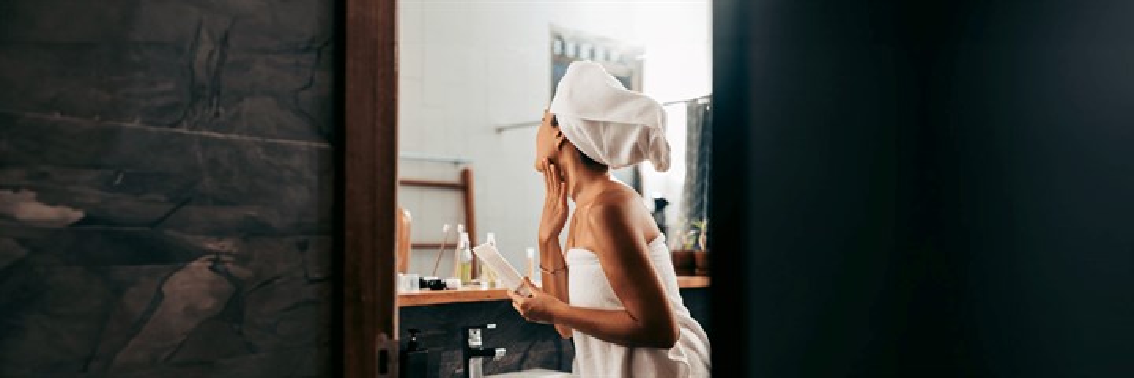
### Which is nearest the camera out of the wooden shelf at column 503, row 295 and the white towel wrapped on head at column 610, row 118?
the white towel wrapped on head

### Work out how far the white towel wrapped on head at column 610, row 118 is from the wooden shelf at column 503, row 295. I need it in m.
0.80 meters

